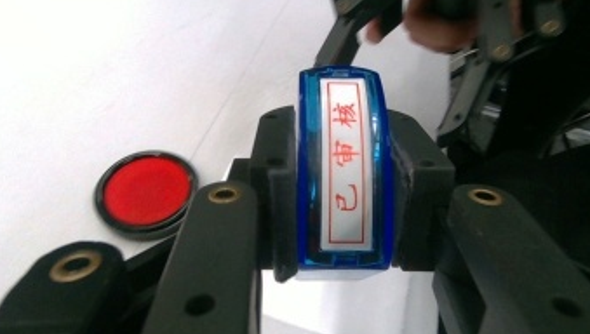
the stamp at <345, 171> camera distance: 10 centimetres
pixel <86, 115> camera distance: 31 centimetres
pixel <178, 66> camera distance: 36 centimetres
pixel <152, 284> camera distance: 7 centimetres
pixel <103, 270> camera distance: 6 centimetres
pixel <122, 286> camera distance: 6 centimetres
